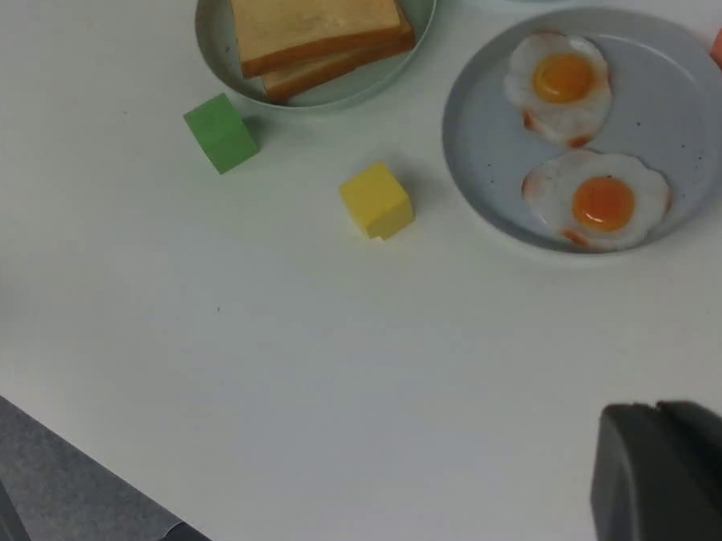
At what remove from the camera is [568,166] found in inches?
19.16

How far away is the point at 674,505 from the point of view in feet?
0.280

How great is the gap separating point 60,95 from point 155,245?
17.1 centimetres

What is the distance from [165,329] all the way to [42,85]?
0.829 ft

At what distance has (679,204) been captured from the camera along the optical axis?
470mm

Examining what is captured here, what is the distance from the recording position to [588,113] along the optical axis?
50.0cm

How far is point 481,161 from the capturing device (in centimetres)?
50.5

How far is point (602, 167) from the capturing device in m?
0.483

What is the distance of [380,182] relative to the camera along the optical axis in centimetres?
47.1

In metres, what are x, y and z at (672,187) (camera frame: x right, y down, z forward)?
(0.203, -0.054, 0.476)

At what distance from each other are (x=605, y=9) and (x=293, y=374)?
1.103 feet

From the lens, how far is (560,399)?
1.439 ft

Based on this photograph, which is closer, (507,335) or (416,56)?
(507,335)

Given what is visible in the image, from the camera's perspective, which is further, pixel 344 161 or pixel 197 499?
pixel 344 161

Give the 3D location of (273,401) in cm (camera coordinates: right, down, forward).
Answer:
(-5.7, 8.5, 46.8)

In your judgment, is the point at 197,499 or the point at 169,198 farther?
the point at 169,198

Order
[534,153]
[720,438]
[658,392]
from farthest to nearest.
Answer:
[534,153], [658,392], [720,438]

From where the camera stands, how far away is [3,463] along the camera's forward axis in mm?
1267

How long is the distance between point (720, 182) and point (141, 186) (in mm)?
402

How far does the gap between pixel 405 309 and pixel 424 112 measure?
0.502ft

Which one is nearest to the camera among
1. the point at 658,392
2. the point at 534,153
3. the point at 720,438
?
the point at 720,438

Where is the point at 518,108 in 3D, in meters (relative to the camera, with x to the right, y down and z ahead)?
(0.111, -0.114, 0.512)

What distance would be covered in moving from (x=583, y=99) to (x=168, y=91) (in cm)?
31.5
